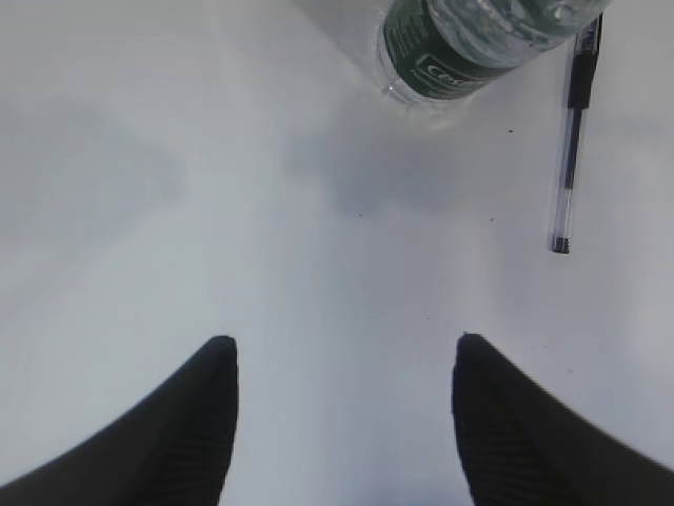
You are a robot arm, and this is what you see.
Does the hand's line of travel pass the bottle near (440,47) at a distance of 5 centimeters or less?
no
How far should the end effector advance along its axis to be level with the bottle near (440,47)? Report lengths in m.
Still 0.118 meters.
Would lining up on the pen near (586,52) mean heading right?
yes
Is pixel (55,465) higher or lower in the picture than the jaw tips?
Pixel (55,465) is lower in the picture.
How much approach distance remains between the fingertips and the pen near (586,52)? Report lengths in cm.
21.7 centimeters forward.
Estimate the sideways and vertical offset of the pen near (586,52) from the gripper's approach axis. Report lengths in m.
It's 0.139 meters right and 0.063 meters up in the gripper's frame.
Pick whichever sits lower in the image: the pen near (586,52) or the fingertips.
The fingertips are lower in the image.
